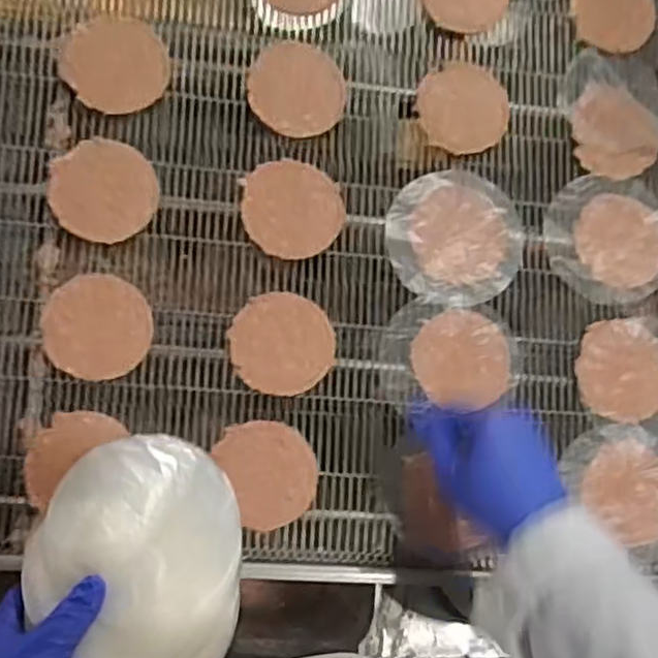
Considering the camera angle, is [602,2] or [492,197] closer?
[492,197]

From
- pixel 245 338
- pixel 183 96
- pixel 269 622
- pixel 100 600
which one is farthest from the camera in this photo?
pixel 269 622

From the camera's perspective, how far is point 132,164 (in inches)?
25.38

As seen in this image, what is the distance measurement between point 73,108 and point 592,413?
1.691ft

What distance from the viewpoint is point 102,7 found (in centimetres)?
69.4

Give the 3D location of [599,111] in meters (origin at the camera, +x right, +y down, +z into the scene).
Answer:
(0.255, -0.196, 0.723)

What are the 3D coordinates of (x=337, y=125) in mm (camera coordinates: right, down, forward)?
(8, -172, 684)

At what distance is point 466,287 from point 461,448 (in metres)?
0.206

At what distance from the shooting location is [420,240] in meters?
0.660

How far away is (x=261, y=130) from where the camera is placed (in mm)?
675

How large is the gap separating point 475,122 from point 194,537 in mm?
458

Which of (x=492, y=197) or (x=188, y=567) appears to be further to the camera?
(x=492, y=197)

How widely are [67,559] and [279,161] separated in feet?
1.258

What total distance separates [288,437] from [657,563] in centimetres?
33.4

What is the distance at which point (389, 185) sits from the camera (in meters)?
0.674

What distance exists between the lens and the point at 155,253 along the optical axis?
628 mm

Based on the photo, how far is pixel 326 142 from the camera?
68.1cm

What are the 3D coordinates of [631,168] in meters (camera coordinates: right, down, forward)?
(0.282, -0.141, 0.705)

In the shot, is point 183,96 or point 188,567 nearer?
point 188,567

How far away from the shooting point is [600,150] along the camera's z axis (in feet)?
2.332

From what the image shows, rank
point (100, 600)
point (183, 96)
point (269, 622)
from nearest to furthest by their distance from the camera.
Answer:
point (100, 600) < point (183, 96) < point (269, 622)

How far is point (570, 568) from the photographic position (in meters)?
0.412

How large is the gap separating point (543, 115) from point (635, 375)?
0.260 m
